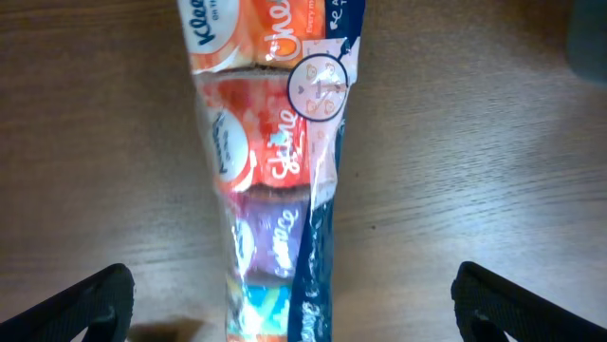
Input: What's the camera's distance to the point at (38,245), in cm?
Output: 22.2 cm
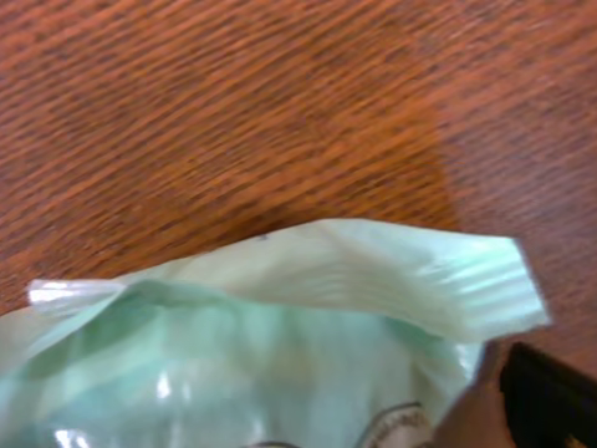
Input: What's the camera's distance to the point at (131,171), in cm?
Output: 7.9 cm
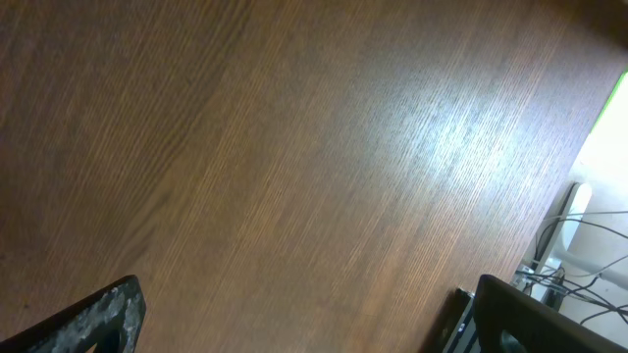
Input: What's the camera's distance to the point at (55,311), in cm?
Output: 27.6 cm
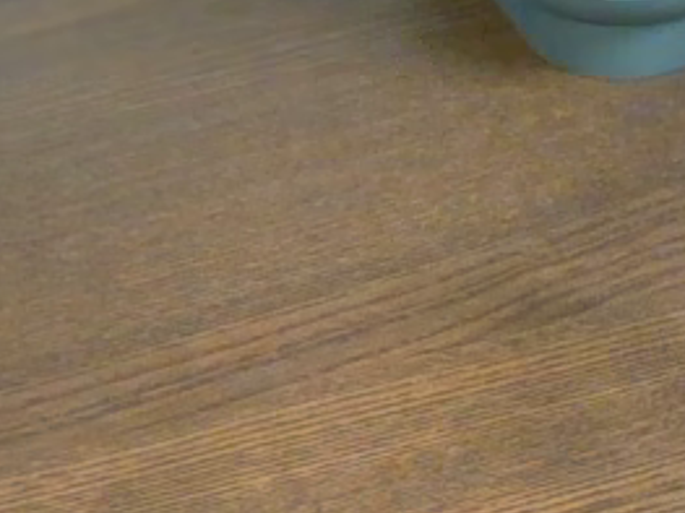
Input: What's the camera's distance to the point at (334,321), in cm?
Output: 28.9 cm
